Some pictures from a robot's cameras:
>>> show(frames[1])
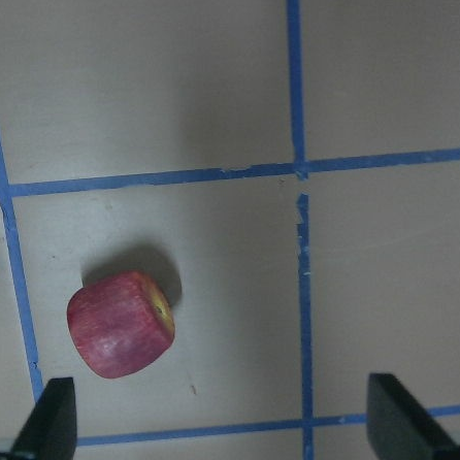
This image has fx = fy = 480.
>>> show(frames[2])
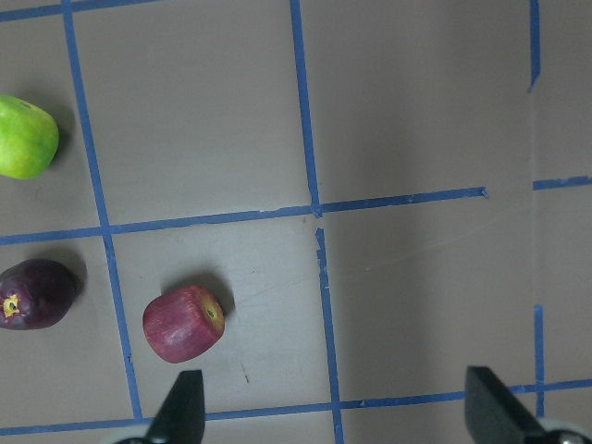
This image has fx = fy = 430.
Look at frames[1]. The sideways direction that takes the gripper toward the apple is left.
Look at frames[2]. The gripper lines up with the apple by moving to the left.
